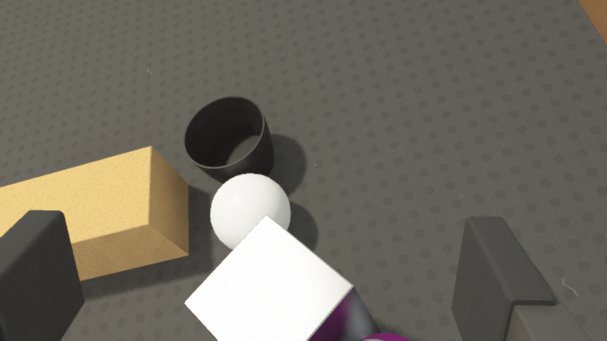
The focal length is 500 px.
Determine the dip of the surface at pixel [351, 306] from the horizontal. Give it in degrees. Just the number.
90
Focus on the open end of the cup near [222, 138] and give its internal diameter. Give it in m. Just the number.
0.078
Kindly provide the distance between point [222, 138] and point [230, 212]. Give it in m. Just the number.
0.132
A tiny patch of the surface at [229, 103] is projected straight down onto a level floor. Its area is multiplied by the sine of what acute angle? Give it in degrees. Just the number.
4
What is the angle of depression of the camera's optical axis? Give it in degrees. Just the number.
57
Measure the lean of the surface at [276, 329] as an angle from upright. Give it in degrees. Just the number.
90
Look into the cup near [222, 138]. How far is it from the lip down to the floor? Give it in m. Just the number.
0.055
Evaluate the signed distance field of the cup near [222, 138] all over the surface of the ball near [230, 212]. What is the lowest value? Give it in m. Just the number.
0.006
